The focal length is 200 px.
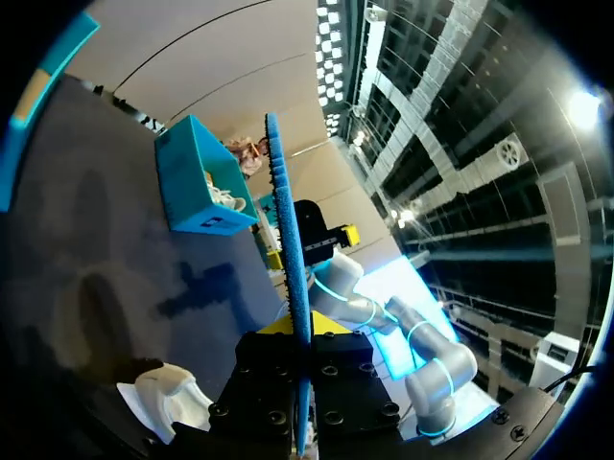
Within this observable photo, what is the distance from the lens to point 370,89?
15.001 feet

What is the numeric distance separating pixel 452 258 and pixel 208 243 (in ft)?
20.531

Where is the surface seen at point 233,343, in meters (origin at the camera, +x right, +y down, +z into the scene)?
(-0.192, 0.291, 0.463)

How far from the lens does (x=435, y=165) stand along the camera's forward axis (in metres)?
4.248

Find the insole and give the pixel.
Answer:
(286, 241)

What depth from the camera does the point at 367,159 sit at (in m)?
6.889

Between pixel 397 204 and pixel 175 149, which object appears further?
pixel 397 204

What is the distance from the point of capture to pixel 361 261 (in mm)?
2219

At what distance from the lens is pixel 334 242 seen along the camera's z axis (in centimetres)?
33.7

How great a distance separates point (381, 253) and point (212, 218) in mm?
2062

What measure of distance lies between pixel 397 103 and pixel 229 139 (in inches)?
175.63

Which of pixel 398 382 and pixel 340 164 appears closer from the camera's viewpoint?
pixel 398 382

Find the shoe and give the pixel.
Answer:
(164, 403)

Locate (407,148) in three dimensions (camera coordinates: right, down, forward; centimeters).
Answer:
(291.7, -248.3, 490.6)

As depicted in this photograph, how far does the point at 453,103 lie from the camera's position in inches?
116.57

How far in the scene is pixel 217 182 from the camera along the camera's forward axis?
2.583ft

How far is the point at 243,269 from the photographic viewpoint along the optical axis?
759mm

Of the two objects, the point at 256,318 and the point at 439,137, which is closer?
the point at 256,318

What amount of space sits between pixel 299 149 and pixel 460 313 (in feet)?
21.690
